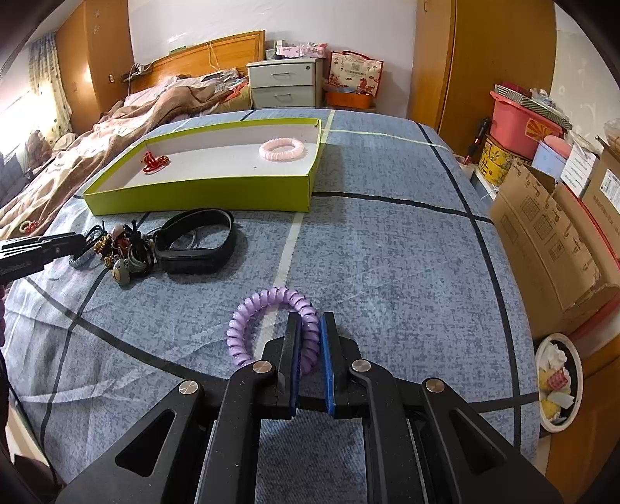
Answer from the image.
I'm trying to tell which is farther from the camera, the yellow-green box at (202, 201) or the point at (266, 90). The point at (266, 90).
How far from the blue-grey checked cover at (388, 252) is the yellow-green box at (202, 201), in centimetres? 15 cm.
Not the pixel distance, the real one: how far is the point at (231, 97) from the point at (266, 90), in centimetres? 21 cm.
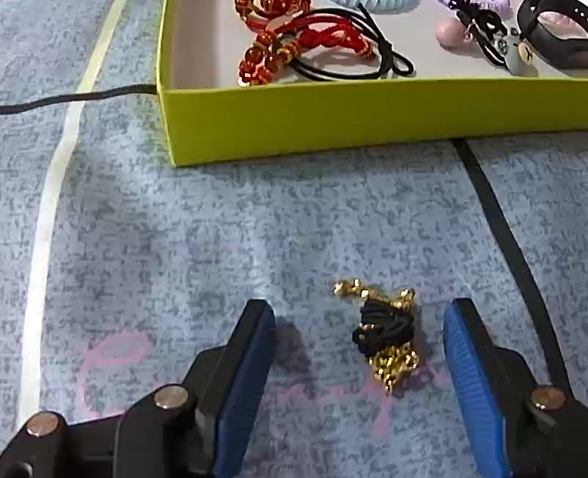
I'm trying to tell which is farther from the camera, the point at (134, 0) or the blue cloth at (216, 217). The point at (134, 0).
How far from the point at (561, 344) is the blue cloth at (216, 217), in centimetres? 12 cm.
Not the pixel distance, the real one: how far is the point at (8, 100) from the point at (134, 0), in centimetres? 9 cm.
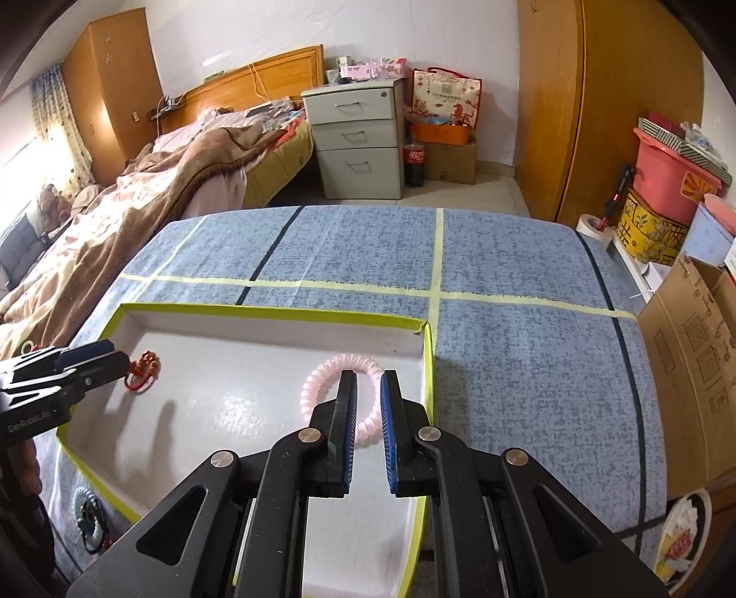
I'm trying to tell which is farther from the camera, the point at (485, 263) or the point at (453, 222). The point at (453, 222).
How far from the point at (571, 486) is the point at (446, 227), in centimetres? 23 cm.
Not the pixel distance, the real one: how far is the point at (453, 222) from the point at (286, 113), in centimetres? 139 cm.
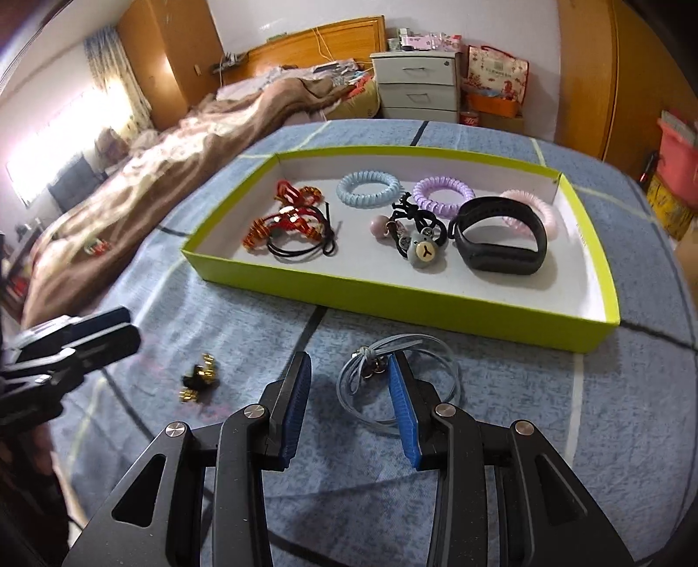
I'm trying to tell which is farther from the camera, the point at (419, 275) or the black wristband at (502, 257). The point at (419, 275).
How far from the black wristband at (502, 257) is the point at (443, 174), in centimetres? 11 cm.
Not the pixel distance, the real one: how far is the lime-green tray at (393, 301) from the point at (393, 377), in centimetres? 4 cm.
